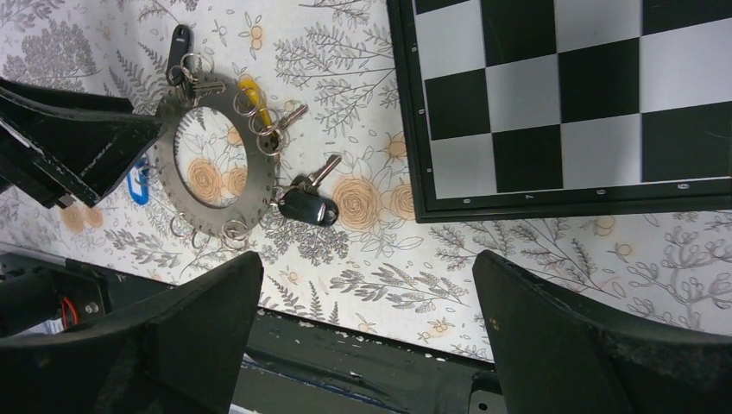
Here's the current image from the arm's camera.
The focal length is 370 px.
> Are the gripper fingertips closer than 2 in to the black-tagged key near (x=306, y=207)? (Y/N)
N
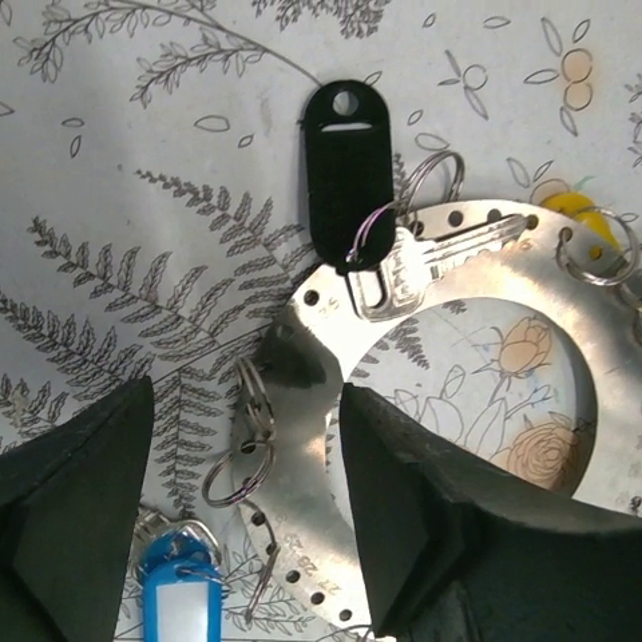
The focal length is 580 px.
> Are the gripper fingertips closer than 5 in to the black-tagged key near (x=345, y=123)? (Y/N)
Y
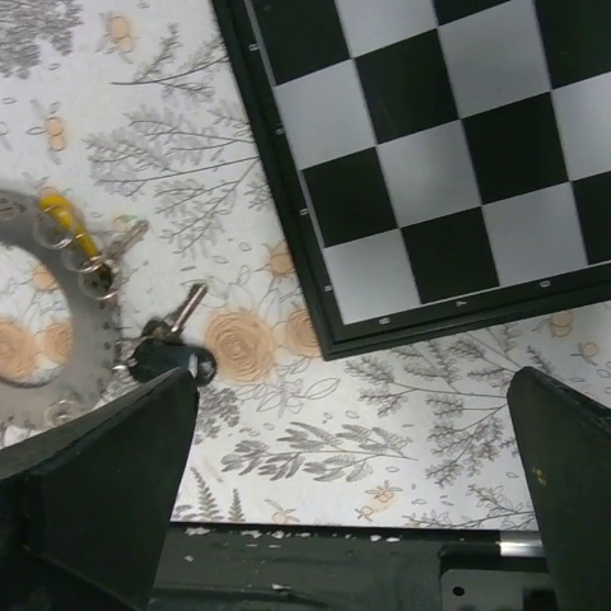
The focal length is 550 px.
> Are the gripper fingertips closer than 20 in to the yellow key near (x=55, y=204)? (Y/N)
Y
